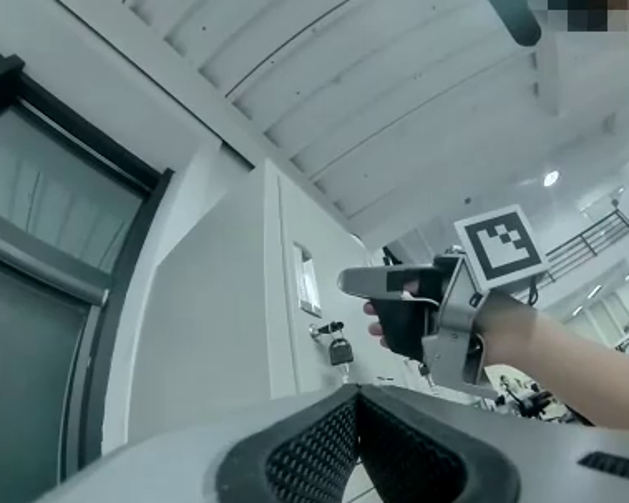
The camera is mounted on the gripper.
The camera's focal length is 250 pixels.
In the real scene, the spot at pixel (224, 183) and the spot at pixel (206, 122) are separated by 334 millimeters, point to point.
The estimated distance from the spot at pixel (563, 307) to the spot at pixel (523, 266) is 6951 millimeters.
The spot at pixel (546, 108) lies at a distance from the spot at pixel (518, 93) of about 264 millimeters.
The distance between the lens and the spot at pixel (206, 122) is 1123 millimeters.
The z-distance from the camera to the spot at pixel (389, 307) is 245 millimeters.
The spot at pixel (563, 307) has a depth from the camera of 4071 millimeters.
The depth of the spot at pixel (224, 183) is 1122 millimeters.
